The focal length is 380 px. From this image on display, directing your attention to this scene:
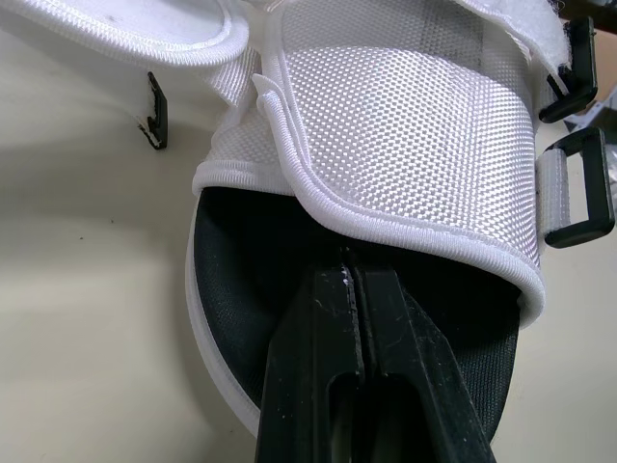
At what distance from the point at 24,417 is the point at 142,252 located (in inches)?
2.07

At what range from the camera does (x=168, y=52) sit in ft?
0.267

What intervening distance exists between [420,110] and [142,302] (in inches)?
3.73

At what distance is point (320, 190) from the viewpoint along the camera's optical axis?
83mm

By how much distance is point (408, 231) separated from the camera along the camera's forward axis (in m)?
0.079

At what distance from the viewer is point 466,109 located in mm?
99

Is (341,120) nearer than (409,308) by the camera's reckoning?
No

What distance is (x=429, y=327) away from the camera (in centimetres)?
6.5

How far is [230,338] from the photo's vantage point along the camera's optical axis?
9.3 cm

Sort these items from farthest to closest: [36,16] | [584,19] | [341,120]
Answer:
1. [584,19]
2. [341,120]
3. [36,16]

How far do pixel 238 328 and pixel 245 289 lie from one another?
0.010m

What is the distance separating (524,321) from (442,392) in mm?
62

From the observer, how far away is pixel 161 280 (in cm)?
11.9

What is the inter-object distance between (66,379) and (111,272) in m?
0.033

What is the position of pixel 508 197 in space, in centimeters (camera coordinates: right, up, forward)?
(4.9, 0.9, 9.3)

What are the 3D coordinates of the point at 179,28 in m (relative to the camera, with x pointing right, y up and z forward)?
(-0.031, 0.048, 0.089)

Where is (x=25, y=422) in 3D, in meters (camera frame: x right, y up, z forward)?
(-0.068, -0.045, 0.089)

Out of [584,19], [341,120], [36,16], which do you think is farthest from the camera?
[584,19]

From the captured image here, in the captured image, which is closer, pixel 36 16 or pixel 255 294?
pixel 36 16

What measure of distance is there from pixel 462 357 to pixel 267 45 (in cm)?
9.5

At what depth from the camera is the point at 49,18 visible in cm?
6.8

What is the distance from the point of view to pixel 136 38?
0.078 m
